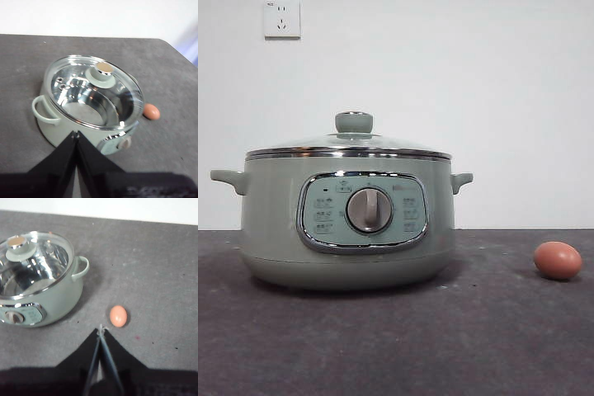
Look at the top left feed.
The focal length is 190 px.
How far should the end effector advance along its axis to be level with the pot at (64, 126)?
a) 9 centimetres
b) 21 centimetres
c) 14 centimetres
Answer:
b) 21 centimetres
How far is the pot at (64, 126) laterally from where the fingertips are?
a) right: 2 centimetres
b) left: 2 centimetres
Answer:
b) left: 2 centimetres
